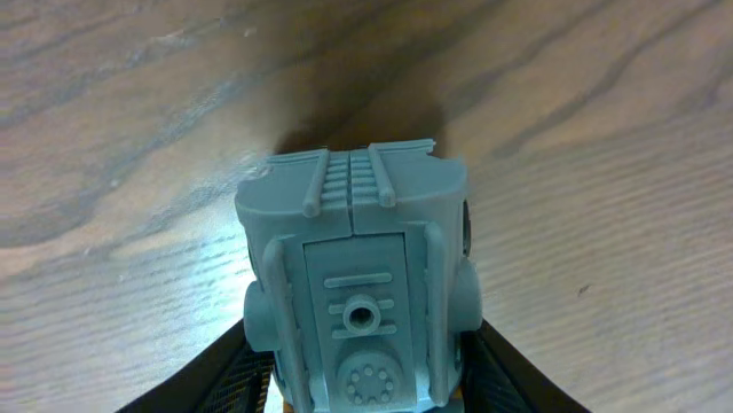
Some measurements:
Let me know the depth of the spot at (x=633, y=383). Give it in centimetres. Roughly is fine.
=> The spot at (x=633, y=383) sits about 17 cm away.
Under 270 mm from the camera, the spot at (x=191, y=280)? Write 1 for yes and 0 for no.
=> 1
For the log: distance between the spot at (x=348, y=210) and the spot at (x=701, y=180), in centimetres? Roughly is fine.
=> It comes to 15 cm.
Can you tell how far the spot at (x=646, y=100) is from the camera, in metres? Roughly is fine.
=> About 0.13 m from the camera.
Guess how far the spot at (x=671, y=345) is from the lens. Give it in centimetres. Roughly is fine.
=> That's 17 cm.
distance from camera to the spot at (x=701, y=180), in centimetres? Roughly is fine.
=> Around 14 cm.
